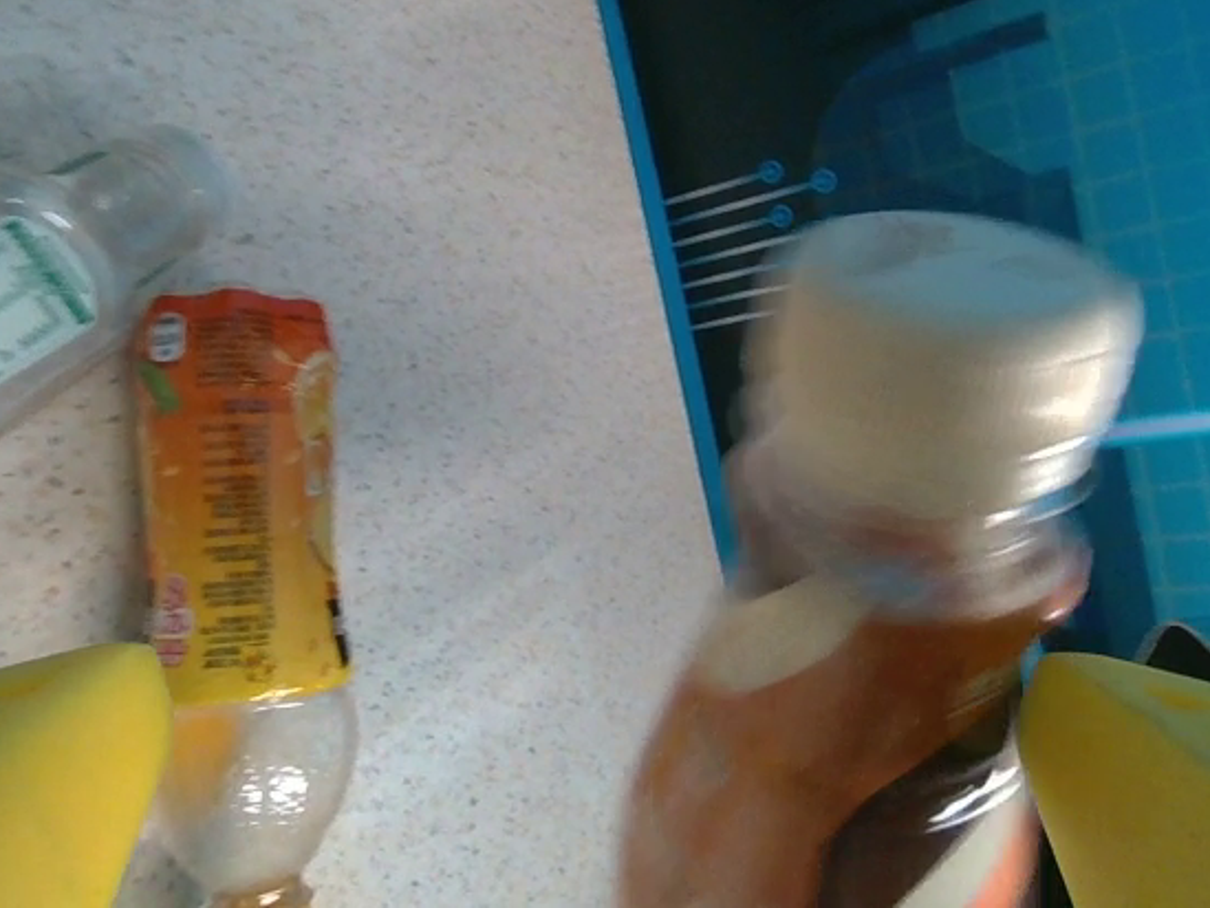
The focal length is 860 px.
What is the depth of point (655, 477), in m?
0.614
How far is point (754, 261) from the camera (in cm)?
71.0
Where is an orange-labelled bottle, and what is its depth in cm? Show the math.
Position in the image: (239, 514)
Opposite edges: (150, 604), (337, 594)
Size in pixels = √((337 - 150)² + (604 - 594)²) = 187 px
Actual size ≈ 5.3 cm
Distance from the camera = focal length · actual size / size in pixels = 860 · 5.3 / 187 = 24.4 cm
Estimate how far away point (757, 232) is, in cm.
70.6
